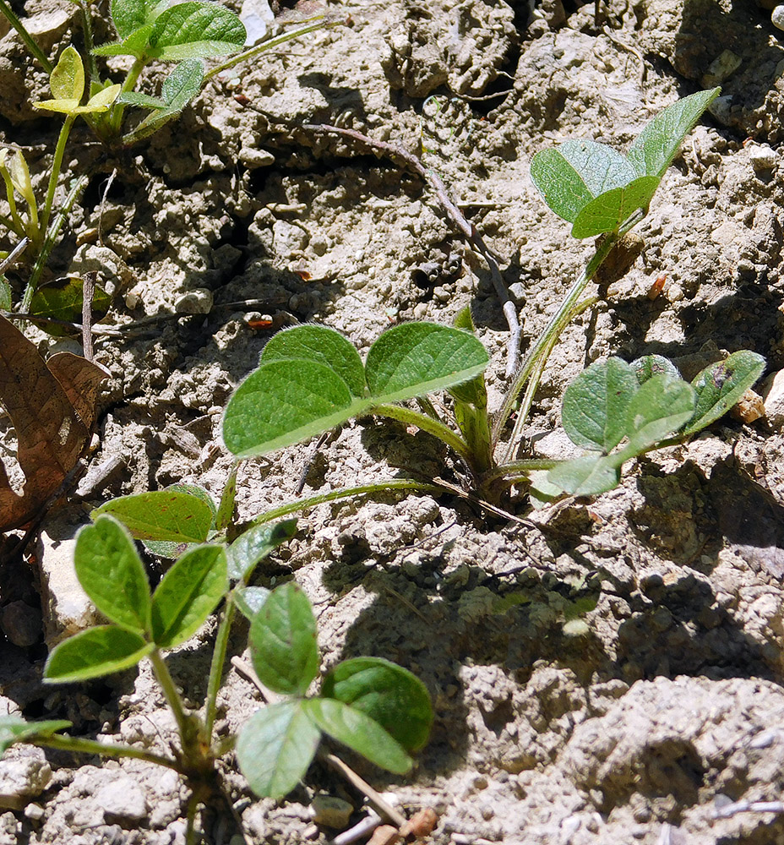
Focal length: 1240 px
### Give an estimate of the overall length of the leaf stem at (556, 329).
5.9 cm

